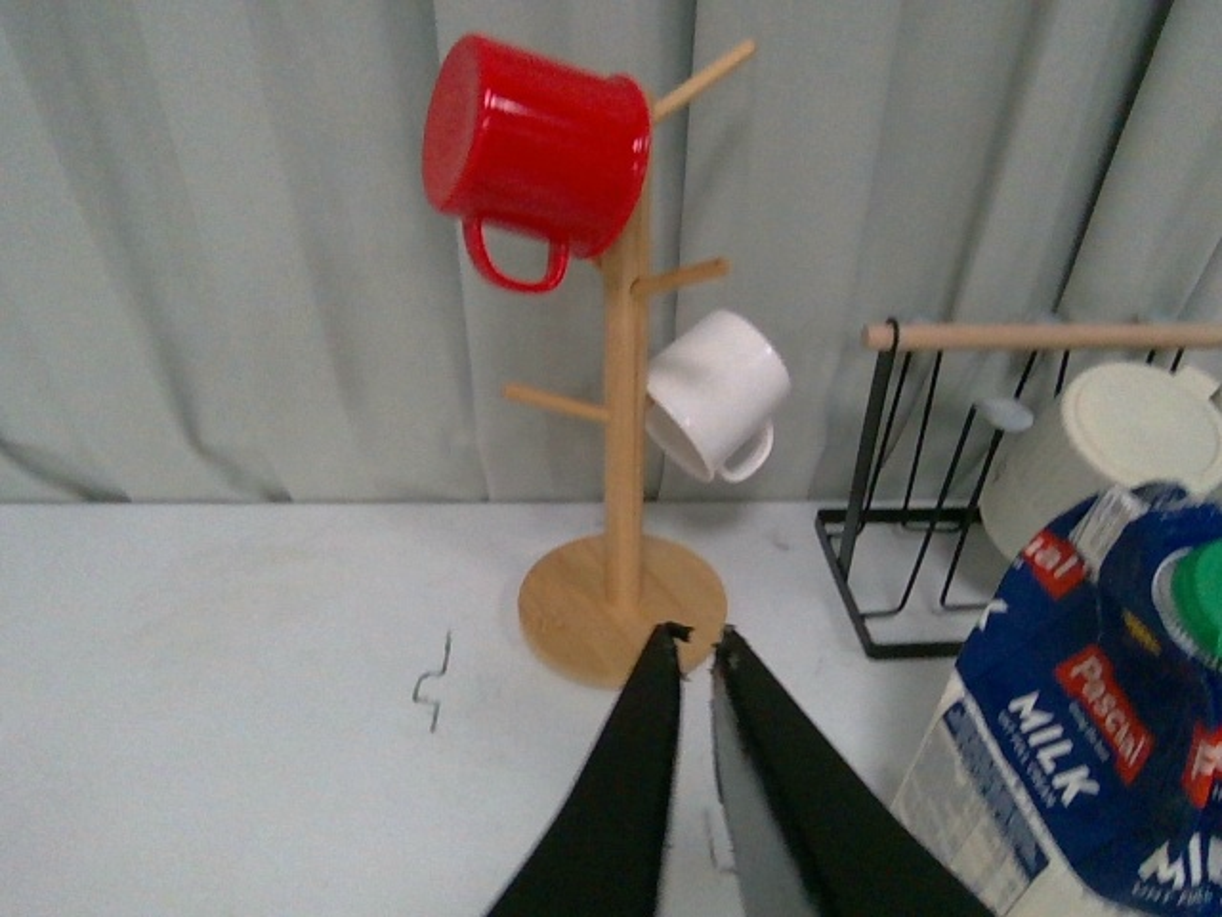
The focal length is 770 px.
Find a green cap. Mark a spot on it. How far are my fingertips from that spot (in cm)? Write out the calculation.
Where the fingertips would meet: pixel (677, 631), depth ≈ 10.2 cm
Green cap: pixel (1198, 572), depth ≈ 18.8 cm
Ahead = object depth − fingertip depth = 18.8 − 10.2 = 8.6 cm
Right of the fingertips ≈ 13.8 cm
Down from the fingertips ≈ 0.4 cm
Total distance = √(ahead² + right² + down²) = √(8.6² + 13.8² + 0.4²) = 16.3 cm
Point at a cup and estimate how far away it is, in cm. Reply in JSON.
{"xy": [718, 383], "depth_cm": 38.5}
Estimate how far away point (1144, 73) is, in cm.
40.2
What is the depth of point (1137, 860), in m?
0.206
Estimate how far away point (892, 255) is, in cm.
44.7
